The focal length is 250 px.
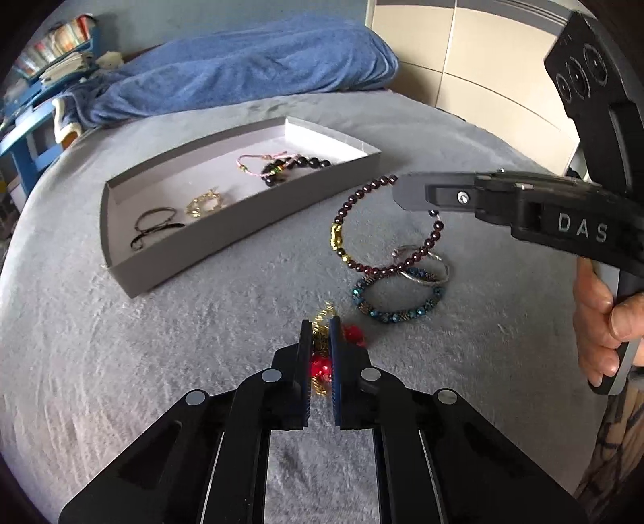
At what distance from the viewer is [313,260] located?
18.7 cm

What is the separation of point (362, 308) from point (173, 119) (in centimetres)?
70.4

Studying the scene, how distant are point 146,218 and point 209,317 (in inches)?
6.05

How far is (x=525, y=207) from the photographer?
0.199 feet

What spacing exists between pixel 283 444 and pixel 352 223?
182 millimetres

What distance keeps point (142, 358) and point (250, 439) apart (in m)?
0.122

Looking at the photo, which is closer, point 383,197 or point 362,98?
point 383,197

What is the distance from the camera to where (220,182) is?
258 mm

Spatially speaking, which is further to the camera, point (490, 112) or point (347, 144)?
point (490, 112)

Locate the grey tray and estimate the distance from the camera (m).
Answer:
(231,223), 0.178 m

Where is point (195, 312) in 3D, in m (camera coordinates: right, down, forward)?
(-0.085, 0.031, 0.149)

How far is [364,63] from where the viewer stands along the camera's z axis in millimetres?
709

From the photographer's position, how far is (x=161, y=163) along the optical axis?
0.252 metres

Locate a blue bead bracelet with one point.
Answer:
[398,315]

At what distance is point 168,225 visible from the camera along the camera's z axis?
201mm

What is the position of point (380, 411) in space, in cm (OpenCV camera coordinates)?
(1.7, 4.2, 6.2)

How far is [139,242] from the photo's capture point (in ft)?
0.608

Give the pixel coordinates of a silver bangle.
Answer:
[423, 274]

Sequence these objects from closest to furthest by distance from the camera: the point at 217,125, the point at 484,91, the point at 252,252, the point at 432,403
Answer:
the point at 432,403
the point at 252,252
the point at 217,125
the point at 484,91

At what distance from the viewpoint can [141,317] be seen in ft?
0.460
